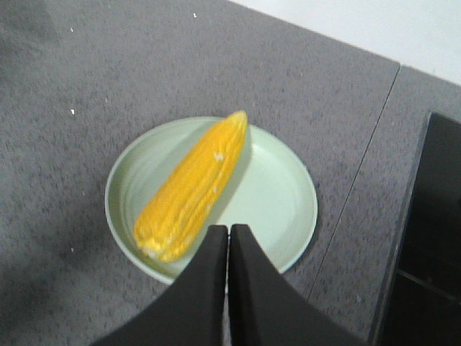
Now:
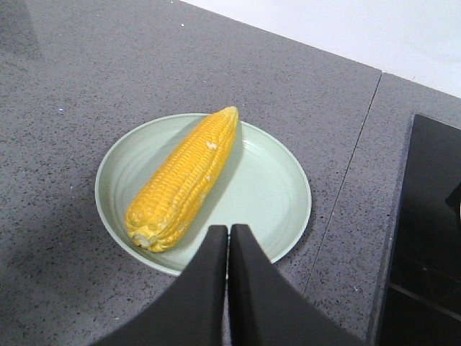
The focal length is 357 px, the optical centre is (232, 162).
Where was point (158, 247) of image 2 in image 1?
[165, 258]
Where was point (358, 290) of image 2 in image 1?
[360, 301]
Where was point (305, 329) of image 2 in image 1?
on the gripper
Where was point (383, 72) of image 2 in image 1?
[401, 65]
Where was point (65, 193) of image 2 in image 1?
[77, 199]
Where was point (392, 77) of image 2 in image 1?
[410, 71]
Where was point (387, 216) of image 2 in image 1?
[395, 224]
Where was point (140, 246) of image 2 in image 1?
[148, 256]
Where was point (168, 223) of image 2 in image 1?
[174, 237]
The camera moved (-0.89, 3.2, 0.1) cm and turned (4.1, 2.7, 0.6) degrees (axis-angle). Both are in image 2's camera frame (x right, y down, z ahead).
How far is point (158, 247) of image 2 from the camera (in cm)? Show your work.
In image 1: (165, 258)
Lens distortion: small
Without the rotation = (165, 258) rotated by (-4.1, -2.7, -0.6) degrees = (147, 288)
Parallax in y = 288 - 247 = 41 px
Pixels from centre = 288 - 162 = 126 px
Depth = (focal length * move down - pixels from centre * move ahead) / parallax = (357 * 3.2 - 126 * 0.1) / 41 = (1142.4 - 12.6) / 41 = 1129.8 / 41 = 27.6 cm
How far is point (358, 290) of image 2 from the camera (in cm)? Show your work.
In image 1: (360, 301)
Lens distortion: small
Without the rotation = (360, 301) rotated by (-4.1, -2.7, -0.6) degrees = (347, 327)
Parallax in y = 327 - 290 = 37 px
Pixels from centre = 327 - 162 = 165 px
Depth = (focal length * move down - pixels from centre * move ahead) / parallax = (357 * 3.2 - 165 * 0.1) / 37 = (1142.4 - 16.5) / 37 = 1125.9 / 37 = 30.4 cm
